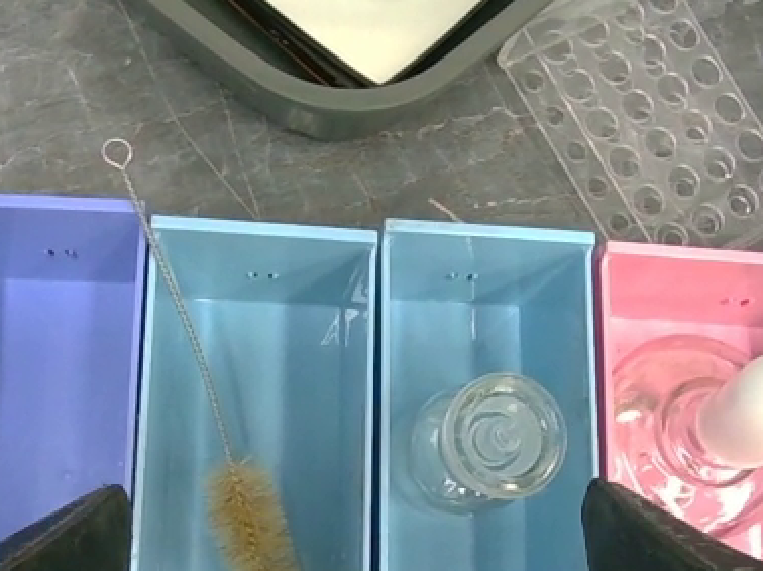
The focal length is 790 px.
> Which way is the brush, left or right of the gripper jaws? Answer in JSON.
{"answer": "left"}
> From the fingertips, how far forward (along the gripper axis) is the brush in inches? Answer in JSON.
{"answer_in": 2.6}
